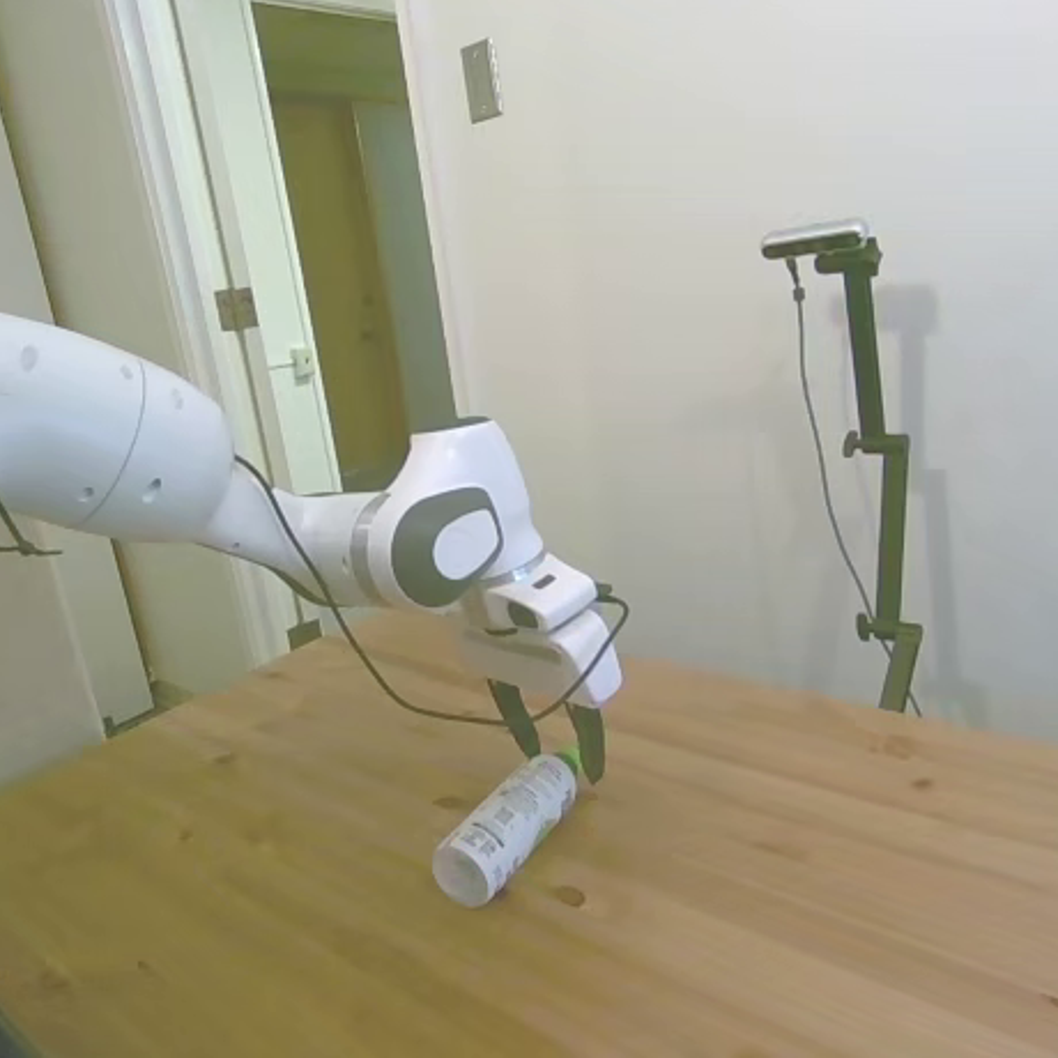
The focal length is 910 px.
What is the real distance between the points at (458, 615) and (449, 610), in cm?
1.5
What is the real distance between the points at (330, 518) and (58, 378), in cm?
28.1
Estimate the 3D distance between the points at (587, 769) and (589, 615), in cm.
15.8
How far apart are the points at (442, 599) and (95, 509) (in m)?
0.263
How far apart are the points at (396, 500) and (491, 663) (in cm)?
22.9
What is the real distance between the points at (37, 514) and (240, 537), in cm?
18.9
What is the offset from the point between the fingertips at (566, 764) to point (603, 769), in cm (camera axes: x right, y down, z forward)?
3.2, -0.6, -3.5
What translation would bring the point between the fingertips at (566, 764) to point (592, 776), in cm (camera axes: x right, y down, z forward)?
2.1, -0.3, -4.5
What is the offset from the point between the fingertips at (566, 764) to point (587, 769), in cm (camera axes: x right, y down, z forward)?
1.6, -0.9, -4.7
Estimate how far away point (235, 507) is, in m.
0.680
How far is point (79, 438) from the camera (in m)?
0.483
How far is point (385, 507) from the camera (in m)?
0.695
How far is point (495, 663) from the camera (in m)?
0.845
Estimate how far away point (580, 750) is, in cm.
81.3
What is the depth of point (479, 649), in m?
0.857
